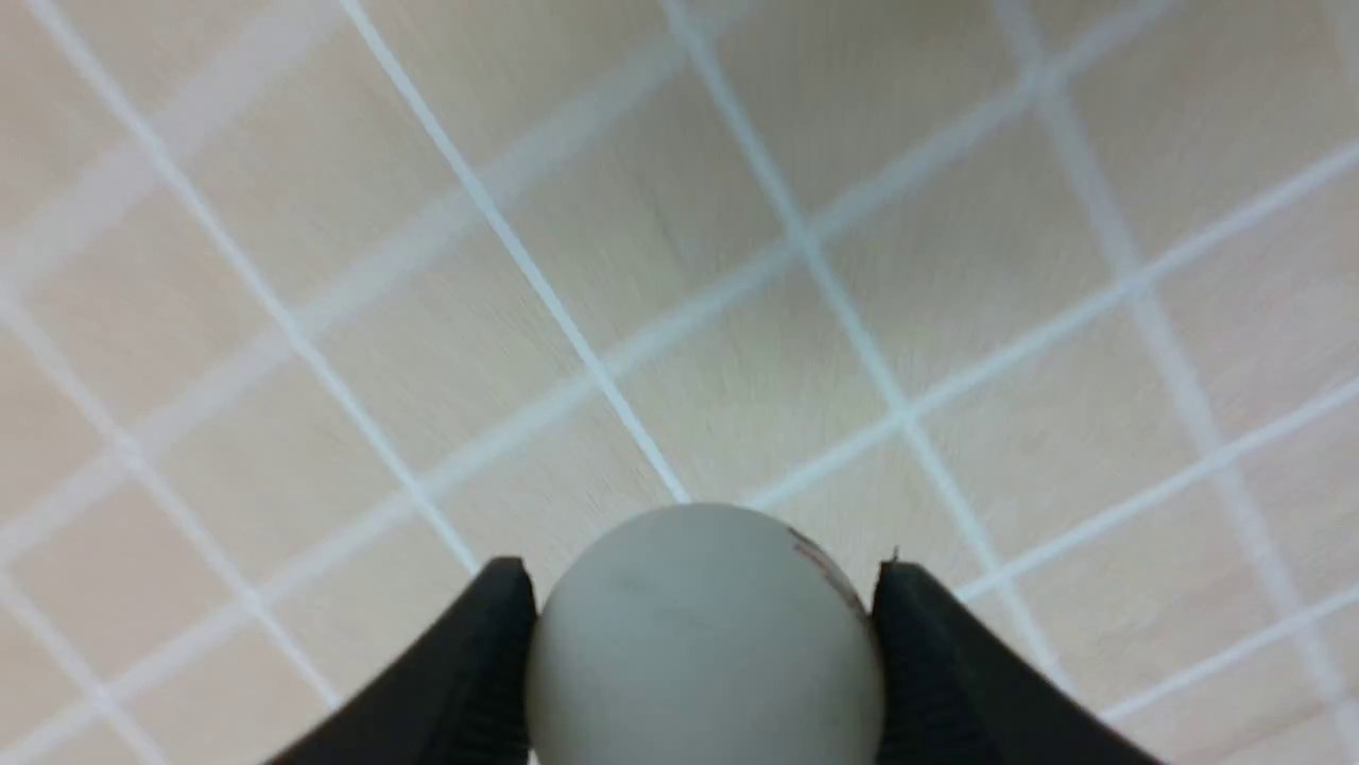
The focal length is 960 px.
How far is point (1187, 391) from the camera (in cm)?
17.6
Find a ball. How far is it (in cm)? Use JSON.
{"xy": [705, 662], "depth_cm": 8.8}
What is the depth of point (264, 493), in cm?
19.4
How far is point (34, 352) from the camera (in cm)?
18.5
